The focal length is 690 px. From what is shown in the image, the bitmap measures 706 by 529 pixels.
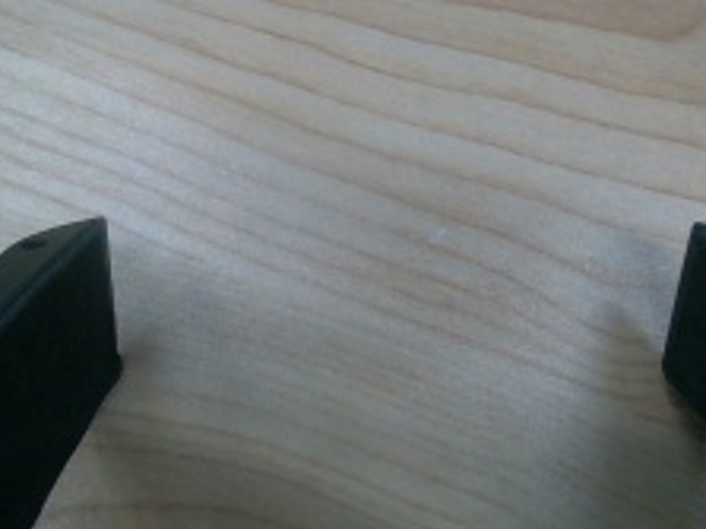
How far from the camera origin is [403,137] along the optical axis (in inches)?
4.70

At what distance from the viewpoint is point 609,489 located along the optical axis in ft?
0.318

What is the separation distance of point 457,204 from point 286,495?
5.3 cm

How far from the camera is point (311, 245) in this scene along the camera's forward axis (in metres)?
0.110

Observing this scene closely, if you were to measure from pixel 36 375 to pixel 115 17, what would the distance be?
8.5cm

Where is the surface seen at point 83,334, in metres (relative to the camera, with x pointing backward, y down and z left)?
(-0.081, 0.008, 0.032)

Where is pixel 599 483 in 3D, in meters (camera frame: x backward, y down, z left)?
(-0.097, 0.030, -0.034)

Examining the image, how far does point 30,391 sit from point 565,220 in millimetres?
83

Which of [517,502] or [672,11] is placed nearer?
[517,502]

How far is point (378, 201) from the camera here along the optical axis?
114mm

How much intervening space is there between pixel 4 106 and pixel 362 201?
2.65 inches

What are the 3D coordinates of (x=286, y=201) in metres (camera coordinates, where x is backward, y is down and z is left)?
(-0.113, -0.011, 0.011)

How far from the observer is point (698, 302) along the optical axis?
0.086 m

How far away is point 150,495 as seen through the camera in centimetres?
9.4

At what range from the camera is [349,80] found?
12.4cm

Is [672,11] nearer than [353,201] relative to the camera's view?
No

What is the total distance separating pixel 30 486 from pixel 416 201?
0.071 m

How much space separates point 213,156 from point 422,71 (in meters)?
0.041

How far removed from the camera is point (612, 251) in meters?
0.112

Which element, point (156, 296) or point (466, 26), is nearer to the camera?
point (156, 296)

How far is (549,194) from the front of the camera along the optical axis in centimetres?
11.6
